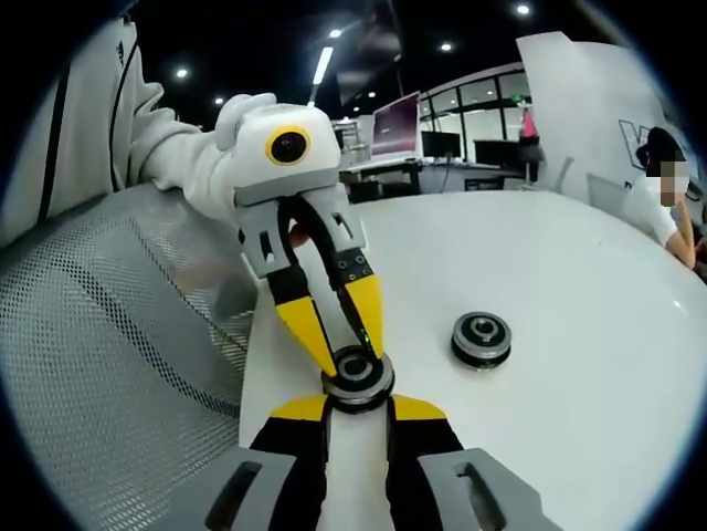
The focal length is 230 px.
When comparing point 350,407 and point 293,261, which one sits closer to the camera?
point 350,407

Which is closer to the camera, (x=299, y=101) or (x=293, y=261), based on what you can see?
(x=293, y=261)

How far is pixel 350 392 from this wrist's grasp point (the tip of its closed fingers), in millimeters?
14

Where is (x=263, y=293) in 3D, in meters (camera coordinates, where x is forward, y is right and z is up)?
(0.253, -0.107, -0.014)

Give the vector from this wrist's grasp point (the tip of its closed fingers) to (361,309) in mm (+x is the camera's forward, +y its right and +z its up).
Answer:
(5, -1, 46)

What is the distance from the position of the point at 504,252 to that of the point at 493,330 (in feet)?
0.619

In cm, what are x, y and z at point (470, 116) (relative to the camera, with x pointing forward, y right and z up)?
(286.4, 190.8, 276.2)

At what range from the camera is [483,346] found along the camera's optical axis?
4.92 inches

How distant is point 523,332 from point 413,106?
0.756 m

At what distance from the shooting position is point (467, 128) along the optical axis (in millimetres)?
3032

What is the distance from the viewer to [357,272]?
0.138 meters

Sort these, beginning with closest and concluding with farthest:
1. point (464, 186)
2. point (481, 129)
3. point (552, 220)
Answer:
point (552, 220)
point (464, 186)
point (481, 129)

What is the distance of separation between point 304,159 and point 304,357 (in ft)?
0.449

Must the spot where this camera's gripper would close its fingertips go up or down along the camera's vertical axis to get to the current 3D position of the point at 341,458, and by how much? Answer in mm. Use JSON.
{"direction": "down", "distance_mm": 29}

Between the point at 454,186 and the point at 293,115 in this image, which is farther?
the point at 454,186

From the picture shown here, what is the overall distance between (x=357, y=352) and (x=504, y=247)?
27.2 cm

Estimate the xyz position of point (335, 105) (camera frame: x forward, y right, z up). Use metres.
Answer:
(3.927, -0.450, 3.721)

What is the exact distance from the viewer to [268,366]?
0.157 metres

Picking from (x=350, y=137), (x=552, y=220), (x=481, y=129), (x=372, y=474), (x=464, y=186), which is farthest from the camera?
(x=350, y=137)

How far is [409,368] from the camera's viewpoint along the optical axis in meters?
0.142

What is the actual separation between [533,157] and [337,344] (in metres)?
2.556

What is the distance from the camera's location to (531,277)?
0.688 feet

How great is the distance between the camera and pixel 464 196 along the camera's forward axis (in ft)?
2.009

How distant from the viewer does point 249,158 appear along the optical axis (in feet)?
0.386

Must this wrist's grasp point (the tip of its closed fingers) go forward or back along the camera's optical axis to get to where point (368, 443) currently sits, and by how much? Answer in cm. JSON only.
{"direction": "back", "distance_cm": 2.4}

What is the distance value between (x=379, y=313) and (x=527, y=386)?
109 mm

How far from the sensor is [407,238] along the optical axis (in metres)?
0.345
